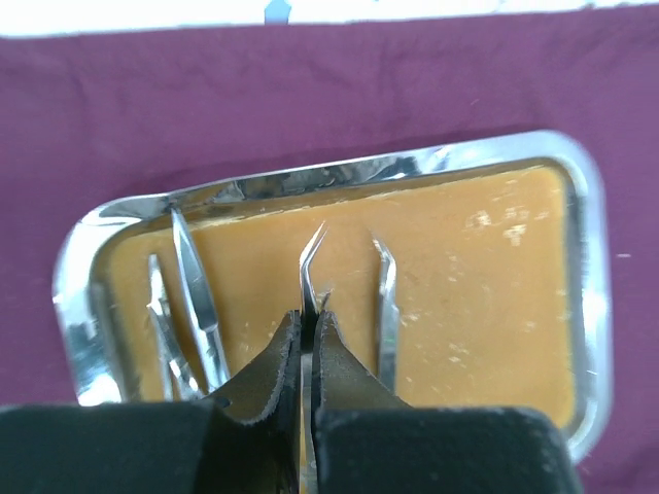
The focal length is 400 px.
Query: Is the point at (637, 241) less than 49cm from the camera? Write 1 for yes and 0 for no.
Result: 1
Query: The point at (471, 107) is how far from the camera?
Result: Around 19.8cm.
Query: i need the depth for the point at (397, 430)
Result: Close to 3.2cm.
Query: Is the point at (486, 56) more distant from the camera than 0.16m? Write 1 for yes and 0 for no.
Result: 1
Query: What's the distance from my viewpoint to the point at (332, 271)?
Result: Maybe 19.0cm.
